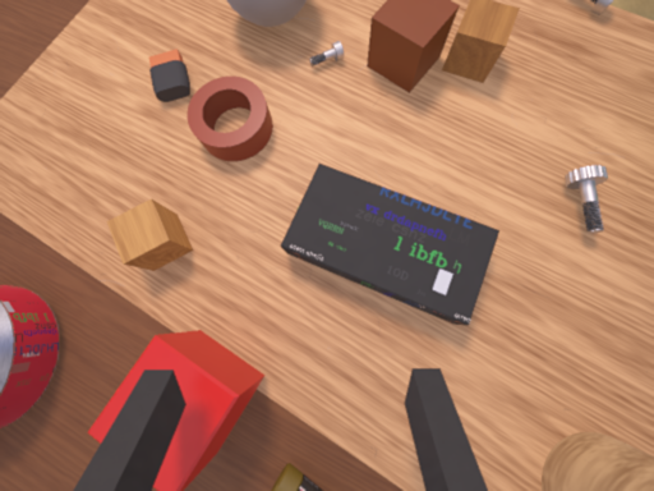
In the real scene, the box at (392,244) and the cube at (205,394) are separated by 11 cm, point to point.
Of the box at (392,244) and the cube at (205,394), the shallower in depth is the cube.
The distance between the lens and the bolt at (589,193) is 18 cm.
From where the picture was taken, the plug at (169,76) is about 21 cm away.
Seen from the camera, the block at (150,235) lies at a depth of 17 cm.
